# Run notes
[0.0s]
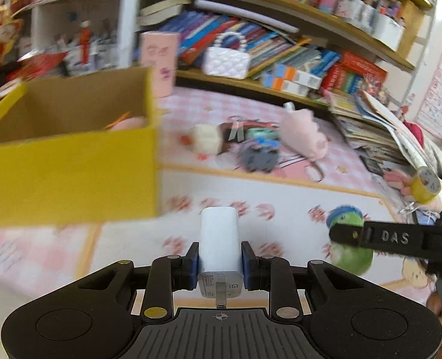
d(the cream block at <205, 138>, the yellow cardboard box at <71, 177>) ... 21.9 cm
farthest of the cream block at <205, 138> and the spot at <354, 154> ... the spot at <354, 154>
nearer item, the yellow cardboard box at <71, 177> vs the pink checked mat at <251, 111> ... the yellow cardboard box
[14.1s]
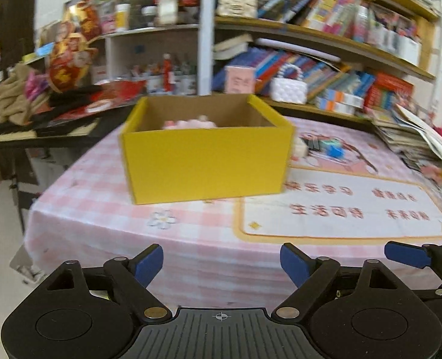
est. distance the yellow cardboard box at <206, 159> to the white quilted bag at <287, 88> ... 55.6 cm
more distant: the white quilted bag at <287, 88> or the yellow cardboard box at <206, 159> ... the white quilted bag
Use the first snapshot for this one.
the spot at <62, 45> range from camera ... 58.1 cm
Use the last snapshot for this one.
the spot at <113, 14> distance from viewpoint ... 65.6 cm
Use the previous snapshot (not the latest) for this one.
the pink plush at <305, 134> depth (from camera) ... 39.6 cm
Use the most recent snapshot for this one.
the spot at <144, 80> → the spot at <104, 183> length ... 57.9 cm
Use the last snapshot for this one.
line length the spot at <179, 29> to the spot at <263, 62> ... 34.0 cm
